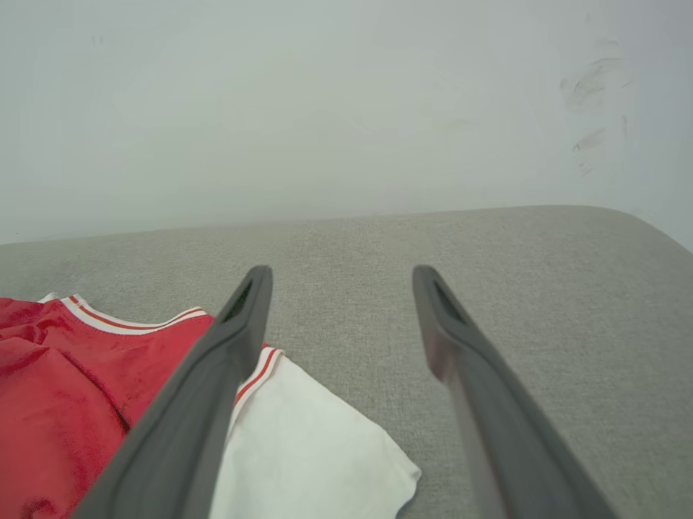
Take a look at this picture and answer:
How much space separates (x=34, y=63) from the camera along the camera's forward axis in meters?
0.527

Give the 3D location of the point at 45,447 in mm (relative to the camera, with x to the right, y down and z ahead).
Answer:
(-181, 113, 200)

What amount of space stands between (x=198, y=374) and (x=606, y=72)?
0.670 metres

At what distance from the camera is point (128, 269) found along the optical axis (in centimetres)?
39.9

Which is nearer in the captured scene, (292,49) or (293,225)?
(293,225)

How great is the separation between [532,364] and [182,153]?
0.605m

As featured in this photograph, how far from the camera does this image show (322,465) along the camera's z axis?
205 millimetres

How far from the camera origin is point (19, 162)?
0.624 meters

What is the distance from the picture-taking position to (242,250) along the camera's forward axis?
0.412 metres

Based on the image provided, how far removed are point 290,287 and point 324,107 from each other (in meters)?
0.343

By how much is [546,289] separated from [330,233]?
0.237m

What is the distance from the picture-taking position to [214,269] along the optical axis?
1.245ft

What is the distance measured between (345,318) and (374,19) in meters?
0.430

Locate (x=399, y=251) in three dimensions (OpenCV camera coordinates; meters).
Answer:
(0.057, -0.009, 0.378)

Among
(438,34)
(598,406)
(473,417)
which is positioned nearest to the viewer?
(473,417)

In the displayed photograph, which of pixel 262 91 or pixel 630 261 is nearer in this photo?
pixel 630 261

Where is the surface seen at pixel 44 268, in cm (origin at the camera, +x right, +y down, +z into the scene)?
(-38.2, 1.1, 42.6)

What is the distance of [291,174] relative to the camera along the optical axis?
618 mm

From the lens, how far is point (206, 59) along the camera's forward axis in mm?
519

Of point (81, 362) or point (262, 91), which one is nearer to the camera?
point (81, 362)

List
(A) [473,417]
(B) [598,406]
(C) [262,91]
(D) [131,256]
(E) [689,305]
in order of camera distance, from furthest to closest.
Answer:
(C) [262,91] > (D) [131,256] > (E) [689,305] > (B) [598,406] > (A) [473,417]

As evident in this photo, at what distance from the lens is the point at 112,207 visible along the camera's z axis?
670 mm

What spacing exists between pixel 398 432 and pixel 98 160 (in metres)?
0.686
